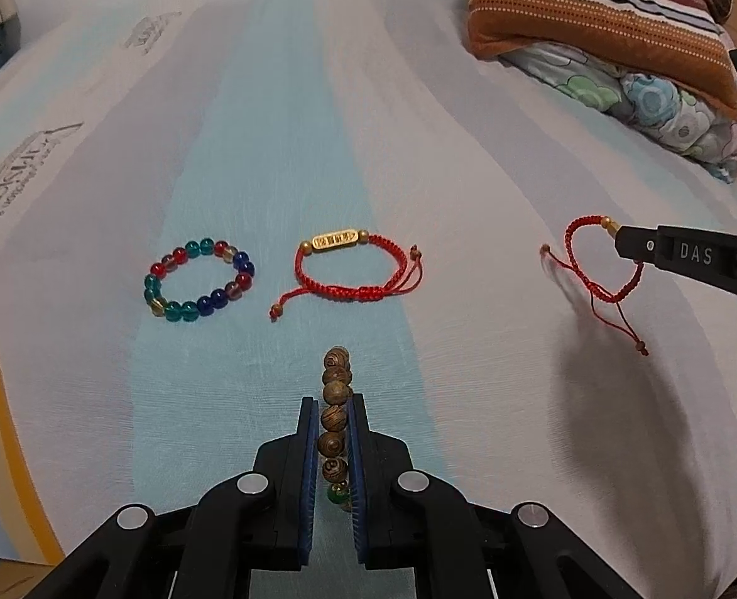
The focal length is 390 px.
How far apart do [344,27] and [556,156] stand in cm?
53.9

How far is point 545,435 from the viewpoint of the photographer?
0.184 metres

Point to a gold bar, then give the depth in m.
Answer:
(336, 240), 0.238 m

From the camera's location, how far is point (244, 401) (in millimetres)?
172

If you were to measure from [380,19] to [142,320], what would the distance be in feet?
2.867

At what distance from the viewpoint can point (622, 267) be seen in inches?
11.28

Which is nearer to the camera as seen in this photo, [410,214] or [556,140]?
[410,214]

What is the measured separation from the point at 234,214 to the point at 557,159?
375 mm

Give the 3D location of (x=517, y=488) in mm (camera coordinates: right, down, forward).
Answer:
(76, 92, 165)

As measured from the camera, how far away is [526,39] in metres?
0.634

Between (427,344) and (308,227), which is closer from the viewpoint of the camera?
(427,344)

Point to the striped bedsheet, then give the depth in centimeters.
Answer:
(269, 126), 35.4 centimeters

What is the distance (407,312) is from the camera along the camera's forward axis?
0.216 m

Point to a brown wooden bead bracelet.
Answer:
[335,392]

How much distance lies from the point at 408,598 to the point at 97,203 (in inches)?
13.34

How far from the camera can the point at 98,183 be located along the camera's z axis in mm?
269

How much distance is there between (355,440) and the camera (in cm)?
9.3

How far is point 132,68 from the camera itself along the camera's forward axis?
1.619ft

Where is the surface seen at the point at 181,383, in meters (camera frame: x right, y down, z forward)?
(-0.092, 0.041, 0.172)

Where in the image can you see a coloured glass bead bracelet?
[198, 282]

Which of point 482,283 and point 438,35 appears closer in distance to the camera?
point 482,283
